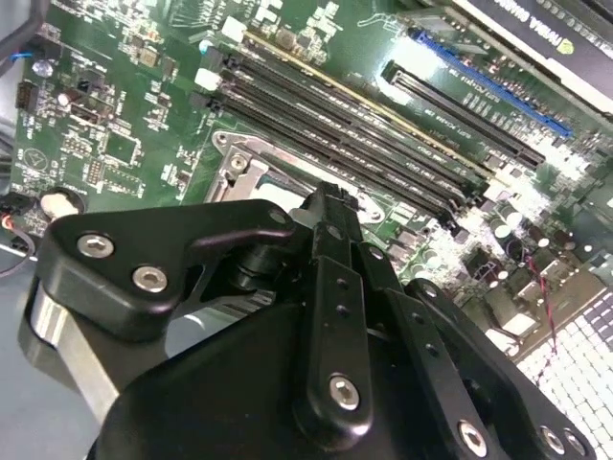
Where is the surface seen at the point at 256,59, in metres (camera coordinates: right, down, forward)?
(-0.022, -0.076, 0.171)

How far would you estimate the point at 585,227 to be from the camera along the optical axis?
0.702 feet

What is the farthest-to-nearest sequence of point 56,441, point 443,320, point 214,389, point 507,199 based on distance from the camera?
point 507,199 → point 56,441 → point 443,320 → point 214,389

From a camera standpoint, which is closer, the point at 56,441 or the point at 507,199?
the point at 56,441

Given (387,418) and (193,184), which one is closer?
(387,418)

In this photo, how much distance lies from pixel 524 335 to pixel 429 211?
0.324 feet

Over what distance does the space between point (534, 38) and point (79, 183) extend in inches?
8.59

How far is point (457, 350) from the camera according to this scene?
0.10 meters

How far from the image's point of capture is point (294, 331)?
0.08 m

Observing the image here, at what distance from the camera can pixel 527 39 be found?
106 mm

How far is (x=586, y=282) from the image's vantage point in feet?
0.68

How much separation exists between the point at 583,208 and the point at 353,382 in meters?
0.21

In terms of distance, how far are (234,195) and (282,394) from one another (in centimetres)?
15.0

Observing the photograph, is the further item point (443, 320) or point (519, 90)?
point (519, 90)

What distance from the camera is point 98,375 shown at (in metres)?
0.06

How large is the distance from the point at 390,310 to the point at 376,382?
22 millimetres

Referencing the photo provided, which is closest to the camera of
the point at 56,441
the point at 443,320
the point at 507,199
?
the point at 443,320

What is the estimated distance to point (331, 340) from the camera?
73mm

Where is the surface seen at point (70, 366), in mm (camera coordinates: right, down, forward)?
(-43, 25, 69)

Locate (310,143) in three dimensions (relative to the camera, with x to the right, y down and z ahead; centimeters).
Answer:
(0.3, -4.3, 19.1)

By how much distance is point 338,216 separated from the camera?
0.443ft

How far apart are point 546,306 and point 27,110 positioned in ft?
0.94

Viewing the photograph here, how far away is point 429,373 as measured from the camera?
75mm
